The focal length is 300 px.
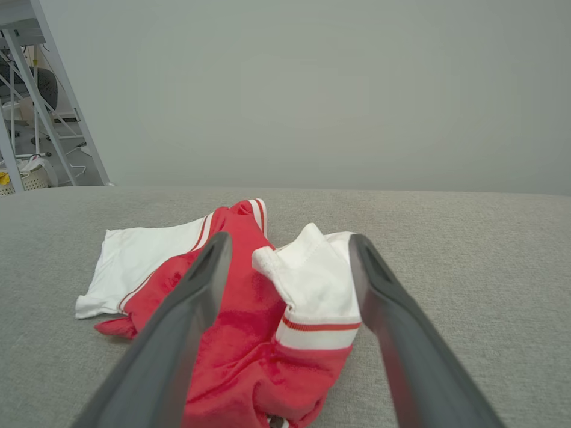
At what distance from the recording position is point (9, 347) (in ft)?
0.725

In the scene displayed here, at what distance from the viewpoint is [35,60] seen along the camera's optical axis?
5.768 ft

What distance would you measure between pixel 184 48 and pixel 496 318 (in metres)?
0.626

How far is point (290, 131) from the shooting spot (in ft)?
1.938

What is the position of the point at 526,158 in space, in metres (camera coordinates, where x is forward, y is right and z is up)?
(0.512, 0.418, 0.096)

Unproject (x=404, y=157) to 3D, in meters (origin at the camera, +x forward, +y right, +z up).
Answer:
(0.561, 0.223, 0.106)

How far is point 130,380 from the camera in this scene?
57 millimetres

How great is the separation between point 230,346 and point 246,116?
513mm

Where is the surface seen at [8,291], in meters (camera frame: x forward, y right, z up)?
(0.273, -0.270, -0.075)

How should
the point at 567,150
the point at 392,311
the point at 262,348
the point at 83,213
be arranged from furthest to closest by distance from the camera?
the point at 567,150 > the point at 83,213 > the point at 262,348 > the point at 392,311

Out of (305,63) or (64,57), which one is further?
(64,57)

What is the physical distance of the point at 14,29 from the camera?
104.6cm

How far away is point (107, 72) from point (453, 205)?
0.710m

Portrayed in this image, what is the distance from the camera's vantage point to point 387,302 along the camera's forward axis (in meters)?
0.079

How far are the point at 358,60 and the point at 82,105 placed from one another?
0.635 meters

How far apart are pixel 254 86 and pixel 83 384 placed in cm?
52.0

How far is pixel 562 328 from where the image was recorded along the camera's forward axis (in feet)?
0.688

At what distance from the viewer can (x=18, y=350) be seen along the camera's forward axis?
0.218m

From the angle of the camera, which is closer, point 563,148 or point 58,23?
point 563,148

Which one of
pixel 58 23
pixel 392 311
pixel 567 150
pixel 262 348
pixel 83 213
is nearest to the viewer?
pixel 392 311

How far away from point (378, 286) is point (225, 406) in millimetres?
100

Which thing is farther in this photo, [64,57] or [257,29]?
[64,57]

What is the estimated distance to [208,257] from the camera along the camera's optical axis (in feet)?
0.316
